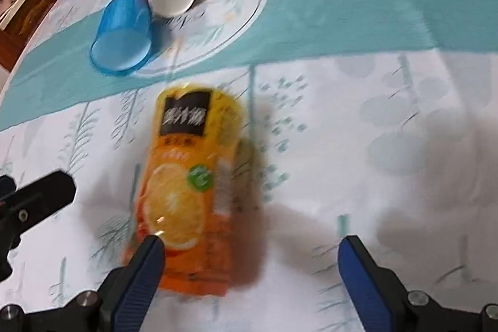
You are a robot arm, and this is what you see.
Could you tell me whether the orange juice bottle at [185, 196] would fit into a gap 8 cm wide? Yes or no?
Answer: Yes.
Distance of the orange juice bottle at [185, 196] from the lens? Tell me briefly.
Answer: Roughly 14.8 cm.
